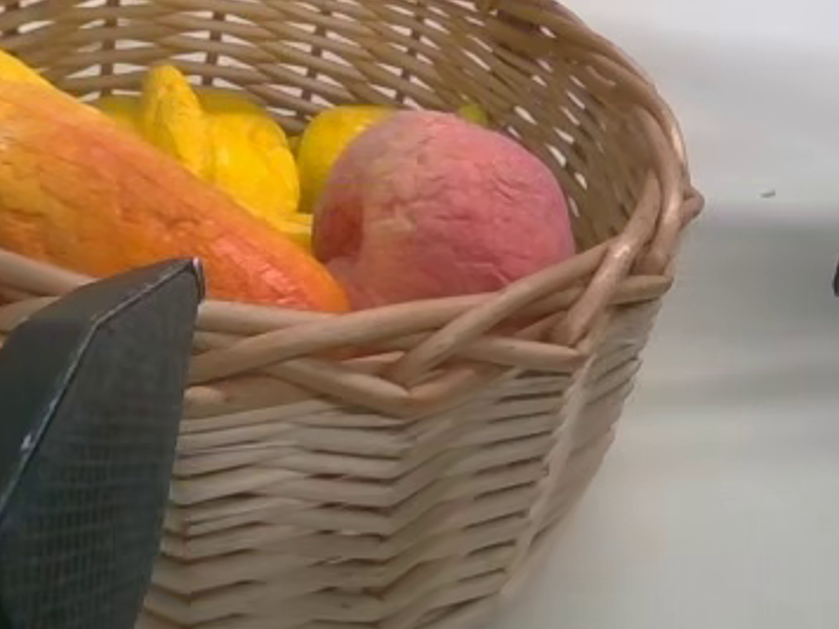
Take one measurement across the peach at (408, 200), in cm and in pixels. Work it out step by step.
Actual size ~ 5.9 cm
Endpoints: (310, 213), (556, 182)
Size in the image = sqrt((556 - 310)**2 + (213 - 182)**2) = 248 px
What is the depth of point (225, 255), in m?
0.180
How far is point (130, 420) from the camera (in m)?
0.080
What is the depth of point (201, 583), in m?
0.161
